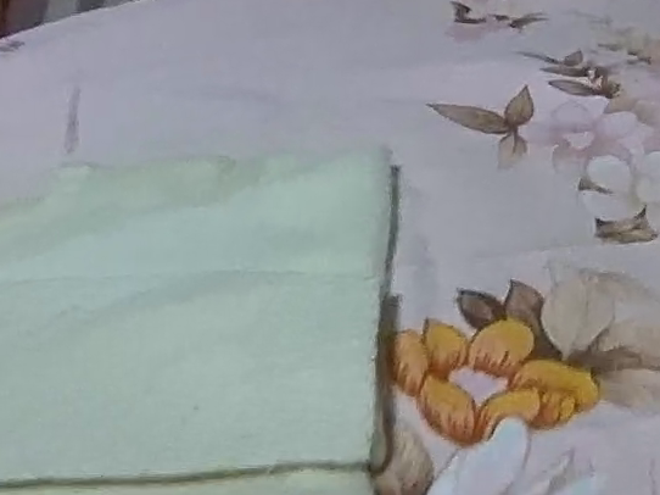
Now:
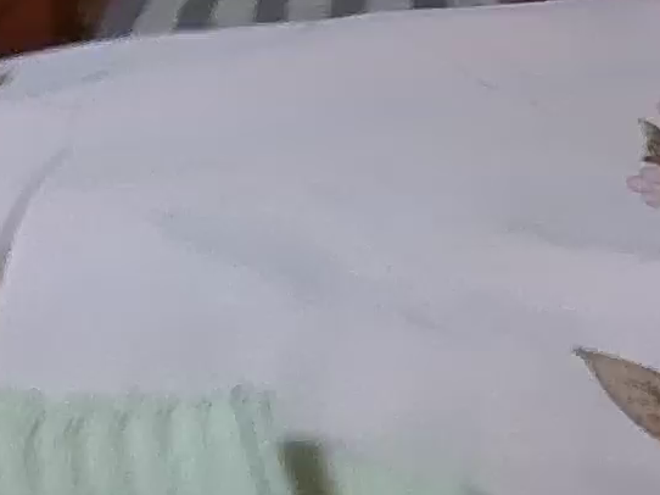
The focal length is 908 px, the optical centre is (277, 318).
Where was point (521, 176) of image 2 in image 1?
[381, 37]
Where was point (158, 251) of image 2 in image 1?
[175, 99]
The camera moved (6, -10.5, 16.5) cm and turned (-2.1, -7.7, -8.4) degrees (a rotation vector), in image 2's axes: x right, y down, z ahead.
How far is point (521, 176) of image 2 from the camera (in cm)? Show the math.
Same point in image 1: (381, 37)
Lens distortion: too large to triangulate
Depth by eye ~ 27.1 cm
